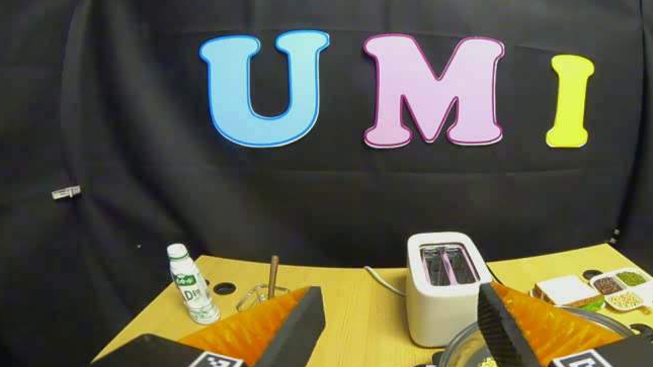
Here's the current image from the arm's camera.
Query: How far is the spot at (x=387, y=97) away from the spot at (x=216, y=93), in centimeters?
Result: 44.6
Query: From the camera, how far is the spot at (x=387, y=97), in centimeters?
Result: 74.5
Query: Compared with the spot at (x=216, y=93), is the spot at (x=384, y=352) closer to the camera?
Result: Yes.
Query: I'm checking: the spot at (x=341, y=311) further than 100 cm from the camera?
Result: No.
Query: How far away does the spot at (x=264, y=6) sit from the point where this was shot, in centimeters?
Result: 70.9
